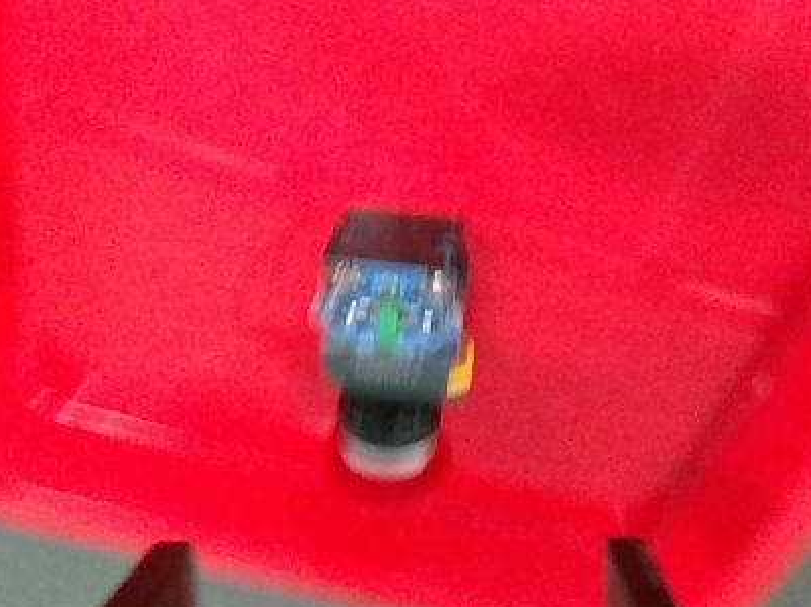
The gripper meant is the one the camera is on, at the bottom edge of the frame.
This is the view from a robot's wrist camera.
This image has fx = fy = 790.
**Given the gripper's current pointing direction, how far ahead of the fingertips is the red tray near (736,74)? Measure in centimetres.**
3.0

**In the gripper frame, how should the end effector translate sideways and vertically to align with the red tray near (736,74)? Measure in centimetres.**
right: 7.7, up: 11.3

